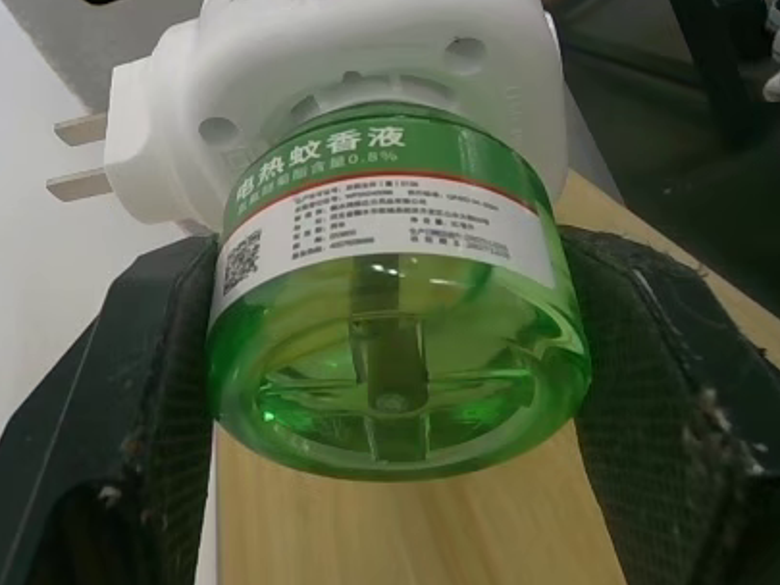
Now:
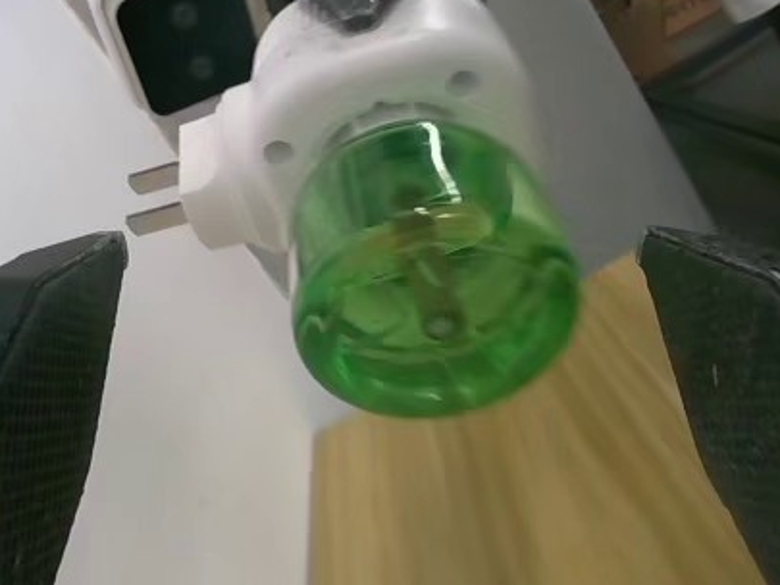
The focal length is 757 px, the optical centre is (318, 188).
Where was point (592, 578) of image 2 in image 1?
[512, 483]
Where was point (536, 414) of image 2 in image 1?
hidden
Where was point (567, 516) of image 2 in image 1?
hidden
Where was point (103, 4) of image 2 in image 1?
moved
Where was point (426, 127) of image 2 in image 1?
moved
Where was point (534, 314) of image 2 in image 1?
moved
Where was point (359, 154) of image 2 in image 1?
moved
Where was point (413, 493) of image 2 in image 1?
hidden
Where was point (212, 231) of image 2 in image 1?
moved
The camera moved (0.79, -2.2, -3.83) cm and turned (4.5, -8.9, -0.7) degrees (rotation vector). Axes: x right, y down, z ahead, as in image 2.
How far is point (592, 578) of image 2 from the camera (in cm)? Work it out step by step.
In image 1: (512, 483)
Lens distortion: too large to triangulate
Depth by eye ≈ 34.2 cm
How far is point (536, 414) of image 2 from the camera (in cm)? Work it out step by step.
In image 1: hidden, so can't triangulate
Depth by eye ≈ 46.6 cm
